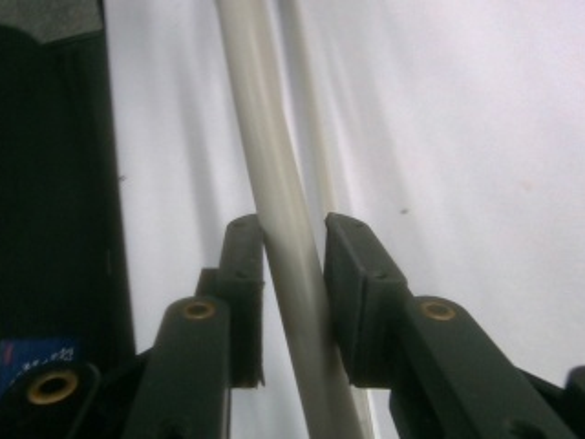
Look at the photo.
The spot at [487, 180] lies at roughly 0.20 metres from the camera.
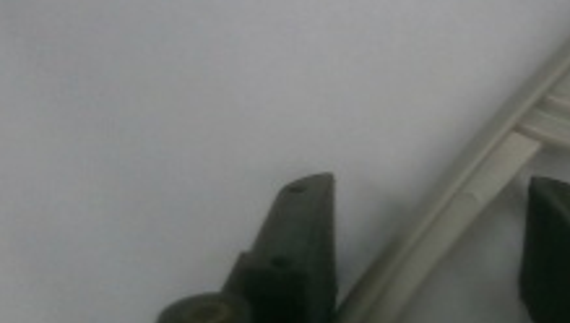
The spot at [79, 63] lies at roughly 0.13 metres from the camera.
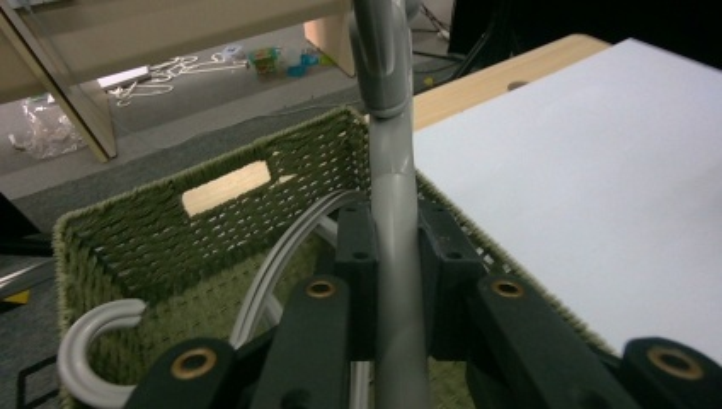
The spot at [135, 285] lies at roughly 0.34 metres from the camera.
